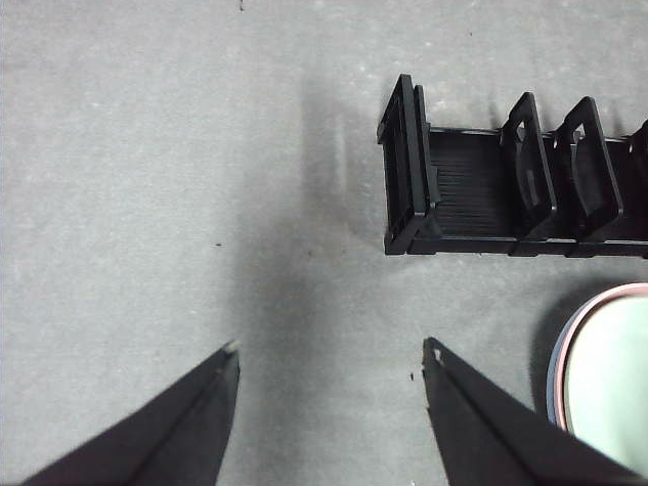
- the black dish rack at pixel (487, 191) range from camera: 42 cm.
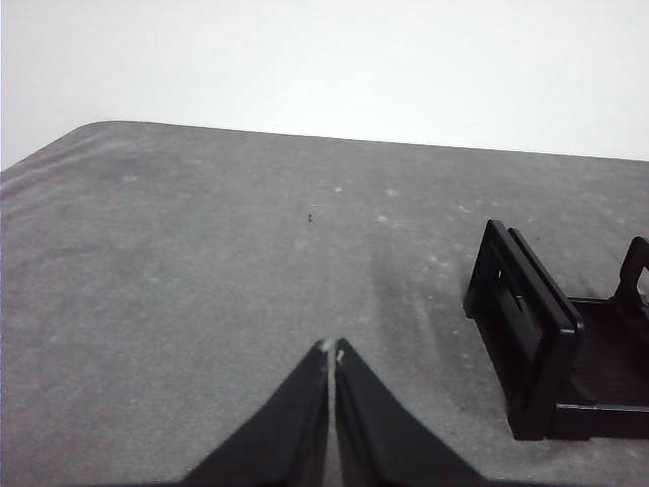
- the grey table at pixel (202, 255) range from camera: 41 cm.
